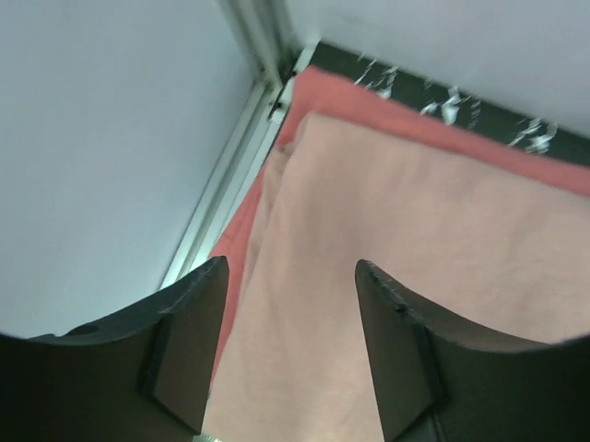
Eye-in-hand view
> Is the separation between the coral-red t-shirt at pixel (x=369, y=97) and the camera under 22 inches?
Yep.
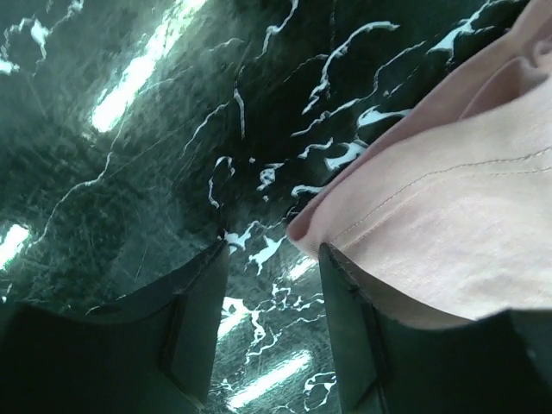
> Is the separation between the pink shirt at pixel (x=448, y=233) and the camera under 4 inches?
Nope.
